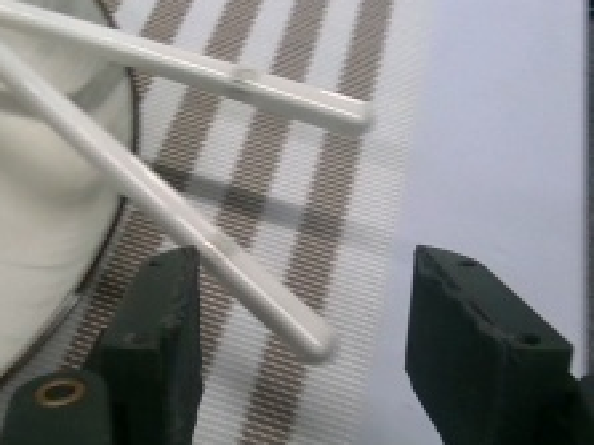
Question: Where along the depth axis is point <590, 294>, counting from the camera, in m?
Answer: Roughly 0.945 meters.

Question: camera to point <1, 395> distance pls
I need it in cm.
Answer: Roughly 12.5 centimeters.

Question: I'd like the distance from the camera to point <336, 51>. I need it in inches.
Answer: Roughly 8.0 inches.

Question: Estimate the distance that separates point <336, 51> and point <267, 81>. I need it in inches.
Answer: Roughly 2.9 inches.

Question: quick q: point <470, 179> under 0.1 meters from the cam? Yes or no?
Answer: No.

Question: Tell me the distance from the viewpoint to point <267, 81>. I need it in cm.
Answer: Roughly 13.6 centimeters.

